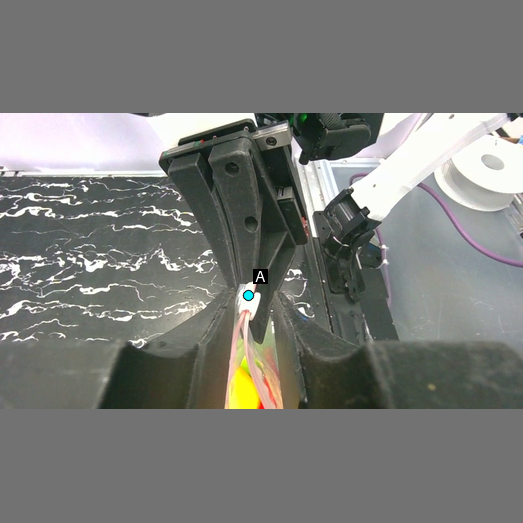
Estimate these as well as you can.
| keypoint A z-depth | 6 inches |
